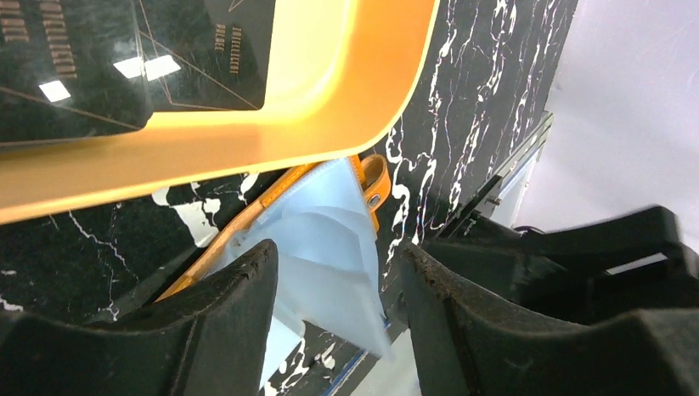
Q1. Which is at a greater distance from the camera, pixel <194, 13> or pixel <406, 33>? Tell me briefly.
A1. Pixel <406, 33>.

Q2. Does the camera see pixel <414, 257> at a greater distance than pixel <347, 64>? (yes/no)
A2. No.

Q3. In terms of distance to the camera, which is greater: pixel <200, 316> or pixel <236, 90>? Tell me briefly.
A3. I'd go with pixel <236, 90>.

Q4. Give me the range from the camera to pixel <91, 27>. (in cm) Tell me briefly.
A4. I'd estimate 7.3cm.

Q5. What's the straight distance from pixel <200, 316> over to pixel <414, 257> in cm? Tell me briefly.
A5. The distance is about 7.0cm.

